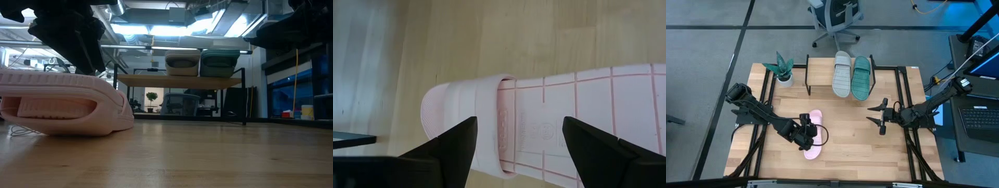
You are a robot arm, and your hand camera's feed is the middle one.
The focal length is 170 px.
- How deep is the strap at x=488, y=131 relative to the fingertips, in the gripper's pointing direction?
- 0.03m
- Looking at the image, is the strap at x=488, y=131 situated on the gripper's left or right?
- left
